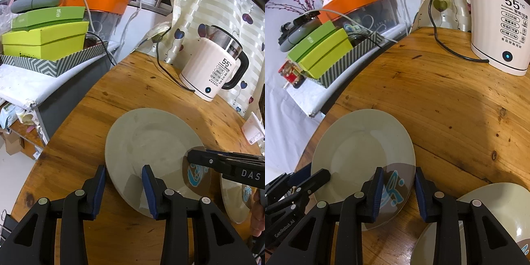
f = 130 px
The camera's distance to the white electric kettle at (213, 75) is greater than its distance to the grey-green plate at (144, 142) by 12.7cm.
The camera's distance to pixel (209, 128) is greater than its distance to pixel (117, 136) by 11.2cm.
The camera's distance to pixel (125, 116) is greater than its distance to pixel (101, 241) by 7.2cm.
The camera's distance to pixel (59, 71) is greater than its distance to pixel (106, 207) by 8.4cm.
